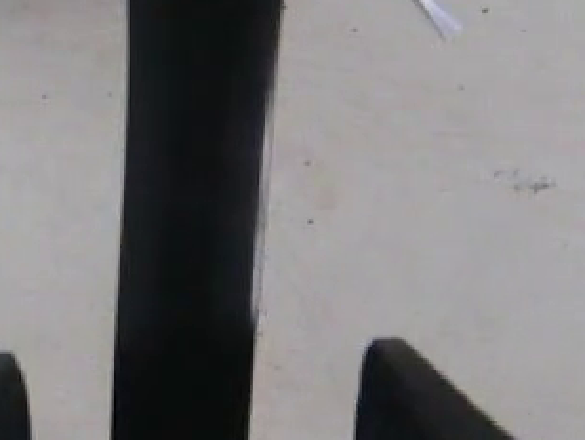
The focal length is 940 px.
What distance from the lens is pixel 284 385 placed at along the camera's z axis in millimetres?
192

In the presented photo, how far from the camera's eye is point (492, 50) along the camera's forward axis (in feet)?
0.594

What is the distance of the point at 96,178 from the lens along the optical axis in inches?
7.26

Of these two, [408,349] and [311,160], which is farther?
[311,160]

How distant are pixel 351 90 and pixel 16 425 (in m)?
0.100

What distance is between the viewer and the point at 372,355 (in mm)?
114

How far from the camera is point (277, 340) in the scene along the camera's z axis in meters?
0.190

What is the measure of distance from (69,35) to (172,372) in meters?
0.098

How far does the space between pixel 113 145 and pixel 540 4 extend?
85mm

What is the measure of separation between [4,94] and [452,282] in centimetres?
9.6

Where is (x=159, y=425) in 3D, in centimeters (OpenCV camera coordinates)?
(-1.5, 2.3, 10.5)

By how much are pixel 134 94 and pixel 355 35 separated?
7.7 cm

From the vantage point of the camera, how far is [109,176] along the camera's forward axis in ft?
0.606

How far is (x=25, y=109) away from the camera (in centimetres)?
18.2

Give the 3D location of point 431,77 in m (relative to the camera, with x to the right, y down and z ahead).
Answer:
(0.026, -0.027, 0.182)

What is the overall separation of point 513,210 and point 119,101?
0.079 m

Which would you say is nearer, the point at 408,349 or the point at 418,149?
the point at 408,349

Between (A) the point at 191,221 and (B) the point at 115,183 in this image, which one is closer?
(A) the point at 191,221

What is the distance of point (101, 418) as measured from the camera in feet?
0.633

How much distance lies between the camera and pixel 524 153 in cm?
18.4

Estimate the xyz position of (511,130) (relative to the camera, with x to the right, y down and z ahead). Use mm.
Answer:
(41, -17, 183)
